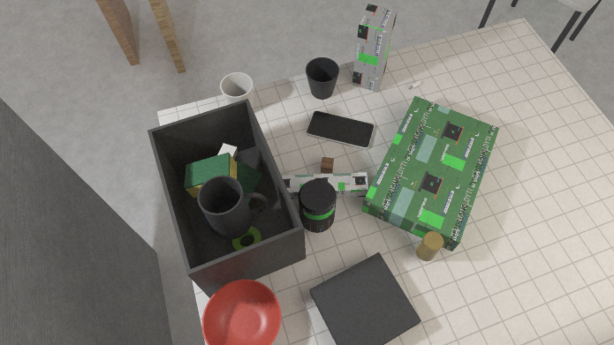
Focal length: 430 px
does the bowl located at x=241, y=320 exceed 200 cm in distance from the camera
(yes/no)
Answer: no
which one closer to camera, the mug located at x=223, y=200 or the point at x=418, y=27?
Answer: mug located at x=223, y=200
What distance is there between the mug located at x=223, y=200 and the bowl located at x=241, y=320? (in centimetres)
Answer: 22.8
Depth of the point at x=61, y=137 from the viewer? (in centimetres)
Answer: 206.2
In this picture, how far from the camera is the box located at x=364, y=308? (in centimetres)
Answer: 80.5
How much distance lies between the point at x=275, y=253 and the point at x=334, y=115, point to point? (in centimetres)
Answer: 40.5
